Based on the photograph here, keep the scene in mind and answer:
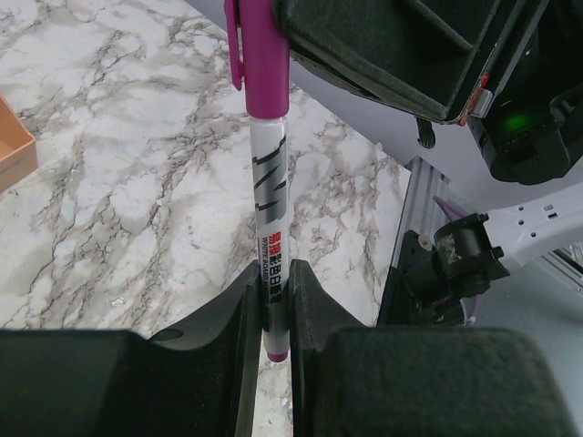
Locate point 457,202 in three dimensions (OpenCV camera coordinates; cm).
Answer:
(33.0, -4.2, 72.0)

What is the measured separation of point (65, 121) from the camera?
397 millimetres

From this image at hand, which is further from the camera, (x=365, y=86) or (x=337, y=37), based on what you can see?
(x=365, y=86)

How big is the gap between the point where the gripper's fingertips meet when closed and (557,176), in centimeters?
20.8

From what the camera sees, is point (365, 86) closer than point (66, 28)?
Yes

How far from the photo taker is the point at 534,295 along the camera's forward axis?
683 mm

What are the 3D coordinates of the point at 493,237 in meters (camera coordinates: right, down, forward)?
(0.227, 0.016, 0.407)

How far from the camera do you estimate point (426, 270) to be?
0.487 meters

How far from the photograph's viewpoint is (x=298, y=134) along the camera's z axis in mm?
588

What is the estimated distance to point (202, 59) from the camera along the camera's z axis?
1.853ft

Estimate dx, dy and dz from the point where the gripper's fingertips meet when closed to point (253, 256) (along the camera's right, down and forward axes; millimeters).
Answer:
(-42, 21, 281)

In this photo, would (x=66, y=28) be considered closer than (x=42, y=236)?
No

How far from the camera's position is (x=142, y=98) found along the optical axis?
0.466 metres

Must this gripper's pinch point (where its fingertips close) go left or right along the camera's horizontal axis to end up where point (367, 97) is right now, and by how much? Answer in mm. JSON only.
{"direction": "right", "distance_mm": 38}

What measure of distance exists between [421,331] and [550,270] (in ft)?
3.000

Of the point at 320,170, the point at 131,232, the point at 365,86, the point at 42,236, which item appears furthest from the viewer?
the point at 320,170

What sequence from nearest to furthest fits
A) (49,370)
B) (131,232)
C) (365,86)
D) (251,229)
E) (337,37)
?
(49,370)
(337,37)
(365,86)
(131,232)
(251,229)

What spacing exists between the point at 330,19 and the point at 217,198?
0.378 m

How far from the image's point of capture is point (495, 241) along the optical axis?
40.4 centimetres

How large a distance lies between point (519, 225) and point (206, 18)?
594mm

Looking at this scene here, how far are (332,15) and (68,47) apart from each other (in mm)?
504

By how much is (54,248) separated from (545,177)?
0.406 metres

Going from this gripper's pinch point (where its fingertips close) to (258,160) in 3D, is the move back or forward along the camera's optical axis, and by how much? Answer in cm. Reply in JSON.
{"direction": "back", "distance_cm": 5.3}

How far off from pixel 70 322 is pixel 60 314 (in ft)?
0.036

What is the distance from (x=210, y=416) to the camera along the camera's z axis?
0.202 feet

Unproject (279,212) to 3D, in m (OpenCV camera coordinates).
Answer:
(-0.005, -0.003, 0.104)

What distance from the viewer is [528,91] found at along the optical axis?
21.7 cm
